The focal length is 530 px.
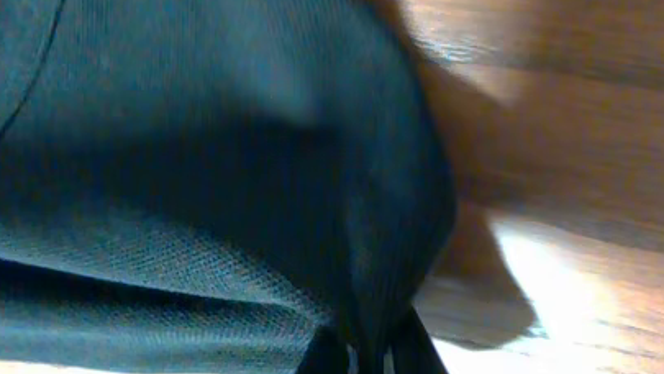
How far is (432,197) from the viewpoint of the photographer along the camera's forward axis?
0.102 m

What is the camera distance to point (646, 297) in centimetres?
9.9

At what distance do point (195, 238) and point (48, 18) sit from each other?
0.181ft

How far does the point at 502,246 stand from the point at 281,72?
5.5 cm

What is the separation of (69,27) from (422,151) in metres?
0.077

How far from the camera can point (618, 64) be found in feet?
0.281

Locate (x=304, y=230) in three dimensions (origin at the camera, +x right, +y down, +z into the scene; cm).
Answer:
(-0.5, 0.8, 10.3)

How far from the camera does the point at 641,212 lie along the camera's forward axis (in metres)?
0.093

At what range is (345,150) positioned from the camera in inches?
3.95

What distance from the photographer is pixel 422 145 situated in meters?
0.099

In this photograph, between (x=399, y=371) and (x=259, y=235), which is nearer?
(x=399, y=371)

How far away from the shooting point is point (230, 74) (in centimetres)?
10.3

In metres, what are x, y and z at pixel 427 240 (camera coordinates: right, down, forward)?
(0.019, 0.010, 0.104)

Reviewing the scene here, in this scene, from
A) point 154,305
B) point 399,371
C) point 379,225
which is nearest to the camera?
point 399,371

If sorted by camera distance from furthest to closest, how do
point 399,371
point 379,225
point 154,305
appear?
point 154,305
point 379,225
point 399,371

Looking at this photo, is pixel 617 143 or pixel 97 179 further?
pixel 97 179

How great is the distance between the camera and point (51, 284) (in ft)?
0.431

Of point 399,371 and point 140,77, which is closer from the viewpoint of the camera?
point 399,371

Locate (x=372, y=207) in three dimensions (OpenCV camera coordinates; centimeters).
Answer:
(0.8, 0.4, 10.0)

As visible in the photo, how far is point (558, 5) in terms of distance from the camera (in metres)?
0.086

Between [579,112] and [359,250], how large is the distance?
0.047m

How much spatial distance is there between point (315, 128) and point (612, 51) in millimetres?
54
